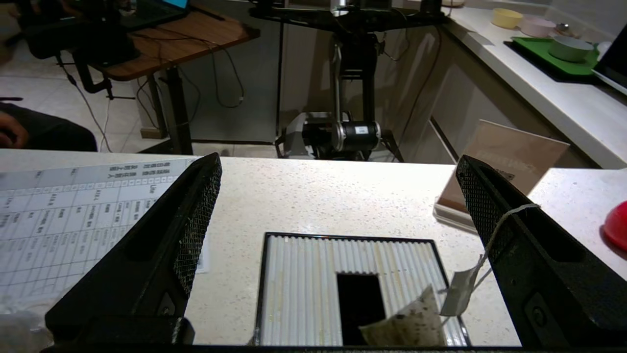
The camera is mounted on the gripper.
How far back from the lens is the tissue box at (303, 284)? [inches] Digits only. 8.3
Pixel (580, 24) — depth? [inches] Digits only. 50.2
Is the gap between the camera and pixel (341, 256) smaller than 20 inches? yes
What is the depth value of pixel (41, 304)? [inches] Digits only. 12.8
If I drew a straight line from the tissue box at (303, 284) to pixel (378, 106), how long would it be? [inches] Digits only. 70.0
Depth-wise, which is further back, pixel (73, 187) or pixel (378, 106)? pixel (378, 106)
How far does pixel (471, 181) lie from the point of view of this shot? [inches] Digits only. 4.4
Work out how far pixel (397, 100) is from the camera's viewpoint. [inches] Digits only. 72.4
